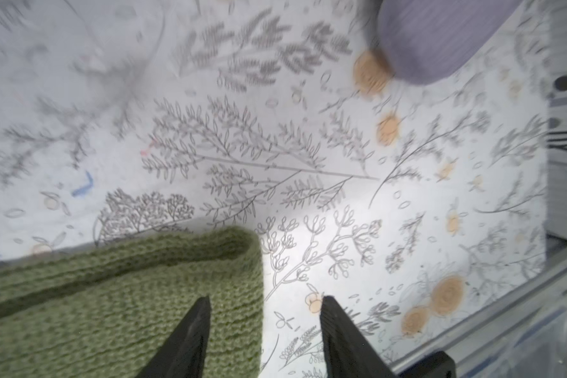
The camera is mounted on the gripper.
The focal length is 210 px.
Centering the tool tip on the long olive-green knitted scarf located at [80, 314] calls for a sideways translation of 103 millimetres to the left.
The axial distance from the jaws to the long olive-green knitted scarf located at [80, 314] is 13 millimetres.
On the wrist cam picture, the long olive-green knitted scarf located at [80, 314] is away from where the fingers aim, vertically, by 24 millimetres down.
